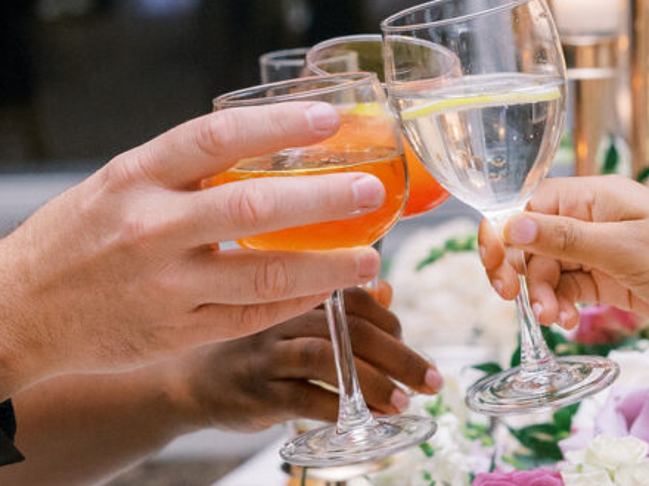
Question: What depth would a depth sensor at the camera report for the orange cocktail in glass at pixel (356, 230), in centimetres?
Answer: around 111.1 cm

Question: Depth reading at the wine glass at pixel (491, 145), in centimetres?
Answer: around 112.9 cm

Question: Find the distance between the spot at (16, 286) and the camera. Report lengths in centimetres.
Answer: around 110.0 cm

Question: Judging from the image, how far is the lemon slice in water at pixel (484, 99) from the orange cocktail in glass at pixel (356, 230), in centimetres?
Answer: around 8.1 cm

